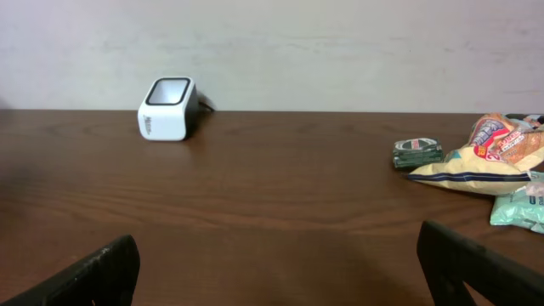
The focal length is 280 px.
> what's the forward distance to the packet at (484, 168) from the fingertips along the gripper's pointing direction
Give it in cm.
approximately 21.0cm
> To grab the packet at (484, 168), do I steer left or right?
right
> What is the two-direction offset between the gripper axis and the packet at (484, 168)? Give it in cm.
24.8cm to the right, then 7.8cm down
